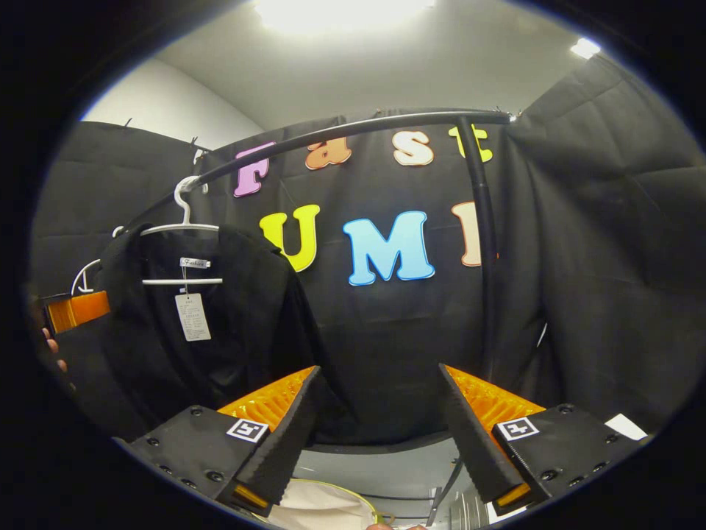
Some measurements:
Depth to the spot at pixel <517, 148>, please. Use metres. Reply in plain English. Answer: From the viewpoint of this photo, the spot at pixel <517, 148> is 0.790 metres away.
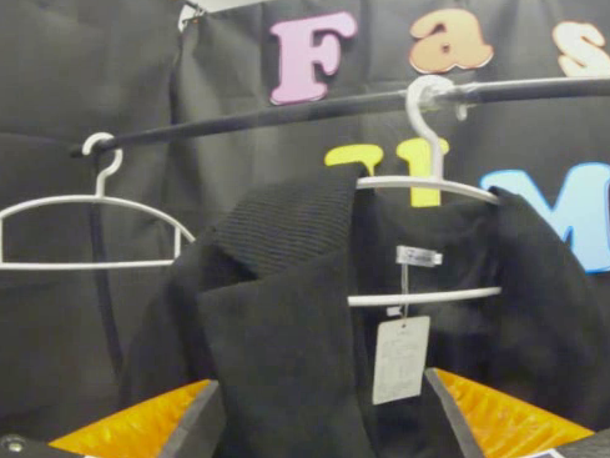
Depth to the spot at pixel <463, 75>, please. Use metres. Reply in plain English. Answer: From the viewpoint of this photo, the spot at pixel <463, 75> is 0.924 metres away.
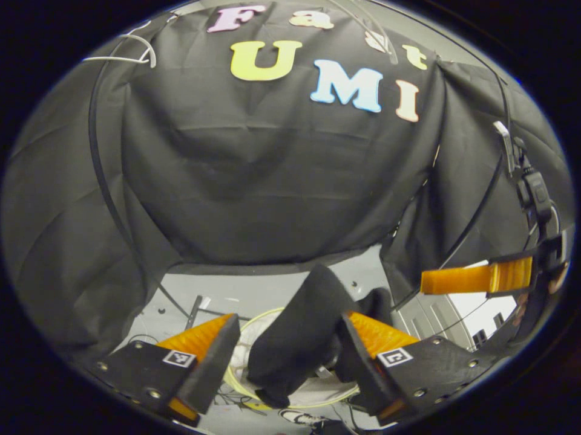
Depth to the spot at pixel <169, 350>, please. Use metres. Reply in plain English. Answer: From the viewpoint of this photo, the spot at pixel <169, 350> is 0.062 metres away.
